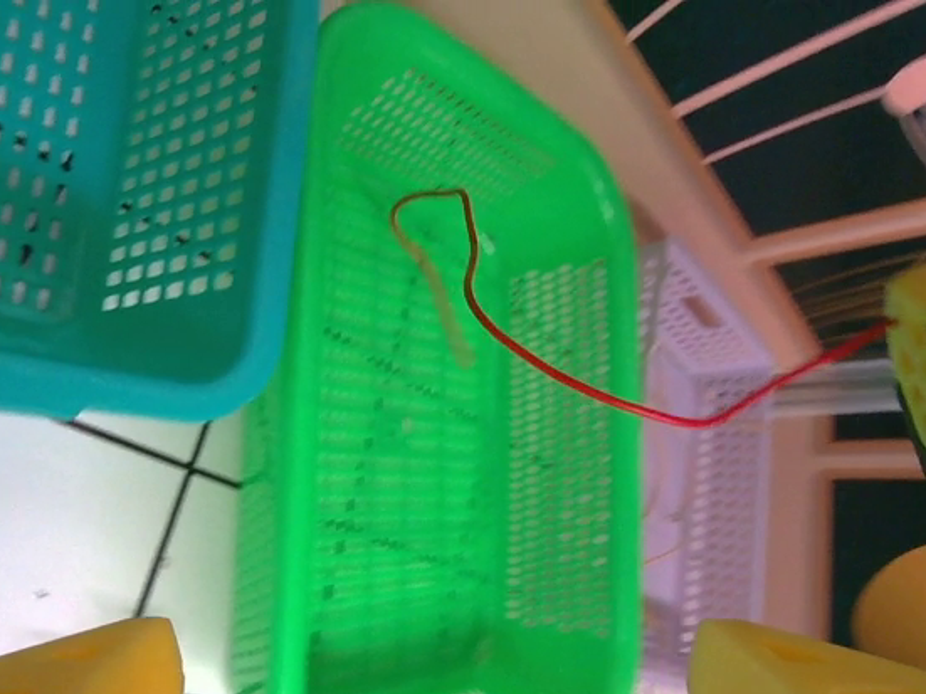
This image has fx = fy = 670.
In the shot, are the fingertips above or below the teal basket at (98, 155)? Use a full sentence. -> The fingertips appear below the teal basket at (98, 155) in the shot.
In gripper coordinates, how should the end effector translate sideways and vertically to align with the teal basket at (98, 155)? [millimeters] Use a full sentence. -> In the gripper's own frame, pointing the fingers straight at the teal basket at (98, 155) calls for a shift of 145 millimeters to the left and 43 millimeters up.
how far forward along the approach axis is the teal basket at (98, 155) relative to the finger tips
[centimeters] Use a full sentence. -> Depth-wise, along the approach, the teal basket at (98, 155) lies in front of the fingers by 23.6 centimeters.
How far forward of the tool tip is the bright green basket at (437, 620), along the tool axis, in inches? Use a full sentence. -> The axial distance from the jaws to the bright green basket at (437, 620) is 9.8 inches.
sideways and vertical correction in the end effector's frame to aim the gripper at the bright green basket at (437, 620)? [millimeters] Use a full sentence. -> To center the bright green basket at (437, 620) on the tool axis, the gripper moves 5 millimeters to the right and 236 millimeters down.
